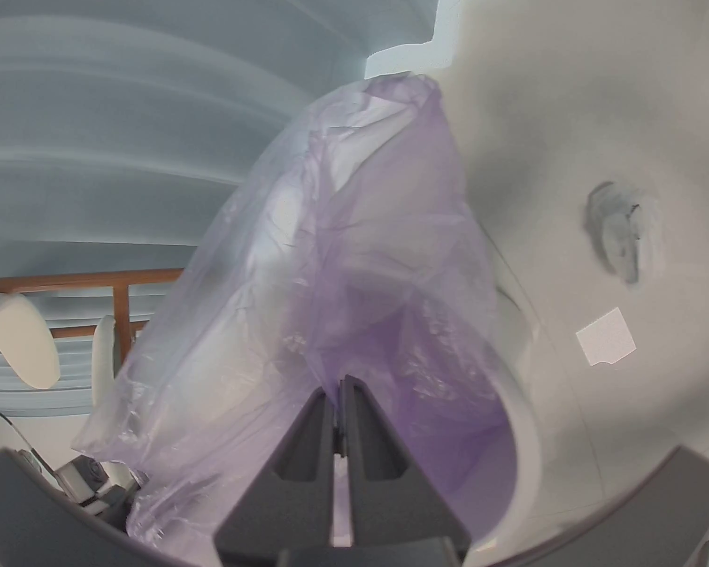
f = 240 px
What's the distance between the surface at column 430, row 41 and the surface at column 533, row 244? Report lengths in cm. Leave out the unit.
37.3
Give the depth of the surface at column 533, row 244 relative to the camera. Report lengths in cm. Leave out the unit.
25.5
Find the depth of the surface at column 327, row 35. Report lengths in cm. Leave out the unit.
25.2
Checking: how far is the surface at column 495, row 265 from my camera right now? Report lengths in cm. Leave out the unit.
29.1
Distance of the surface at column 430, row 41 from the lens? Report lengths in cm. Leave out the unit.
28.6
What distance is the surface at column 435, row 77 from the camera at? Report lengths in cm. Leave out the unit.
30.0
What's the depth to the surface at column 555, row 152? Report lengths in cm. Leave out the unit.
21.5
